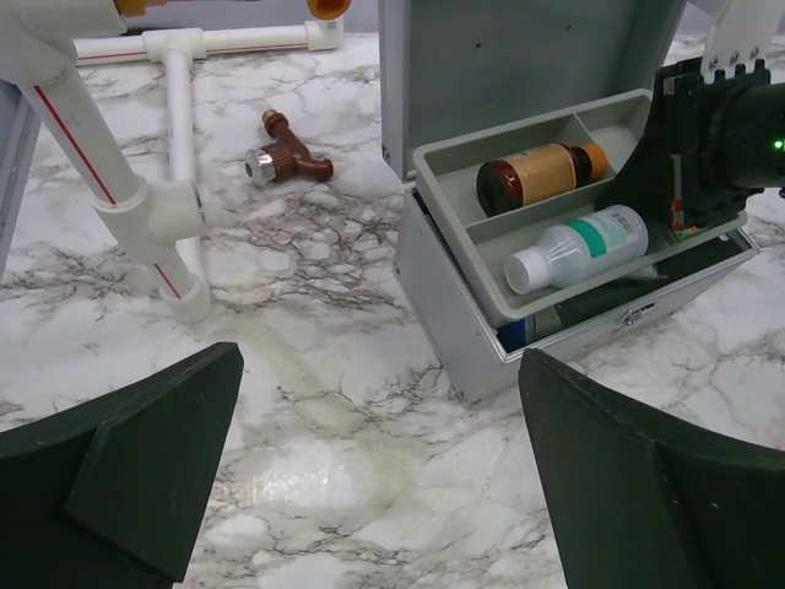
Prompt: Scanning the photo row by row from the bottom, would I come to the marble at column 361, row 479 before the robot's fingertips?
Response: yes

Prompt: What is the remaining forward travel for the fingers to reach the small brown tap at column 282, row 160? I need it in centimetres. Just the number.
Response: 35.1

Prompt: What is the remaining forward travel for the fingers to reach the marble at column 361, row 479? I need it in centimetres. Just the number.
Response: 5.7

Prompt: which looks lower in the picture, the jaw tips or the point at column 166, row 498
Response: the point at column 166, row 498

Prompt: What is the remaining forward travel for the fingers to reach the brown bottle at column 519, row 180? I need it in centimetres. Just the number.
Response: 20.0

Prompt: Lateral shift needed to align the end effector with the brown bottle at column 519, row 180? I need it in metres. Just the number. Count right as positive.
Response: 0.094

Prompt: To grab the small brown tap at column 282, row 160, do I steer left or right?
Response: left

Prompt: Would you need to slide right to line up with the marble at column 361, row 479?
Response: no

